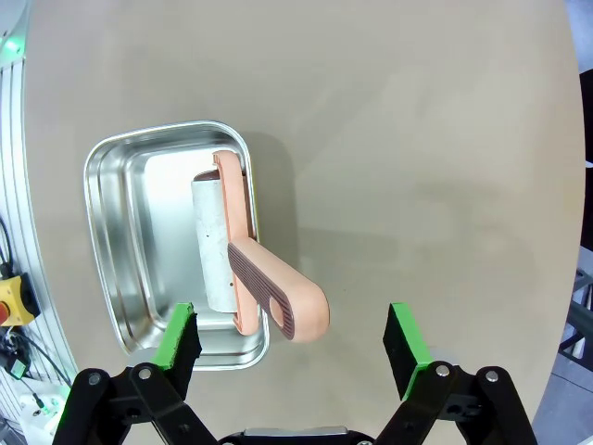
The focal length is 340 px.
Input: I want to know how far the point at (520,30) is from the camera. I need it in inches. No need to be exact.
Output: 9 inches from the camera.
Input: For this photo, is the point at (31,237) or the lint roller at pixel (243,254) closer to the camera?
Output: The lint roller at pixel (243,254).
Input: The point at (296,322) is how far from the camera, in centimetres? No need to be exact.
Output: Somewhere near 12 centimetres.
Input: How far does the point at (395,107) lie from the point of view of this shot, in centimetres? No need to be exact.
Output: Approximately 26 centimetres.
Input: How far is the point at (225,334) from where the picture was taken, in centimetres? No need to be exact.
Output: I'd say 28 centimetres.
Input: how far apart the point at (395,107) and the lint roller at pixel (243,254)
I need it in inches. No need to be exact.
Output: Close to 7 inches.
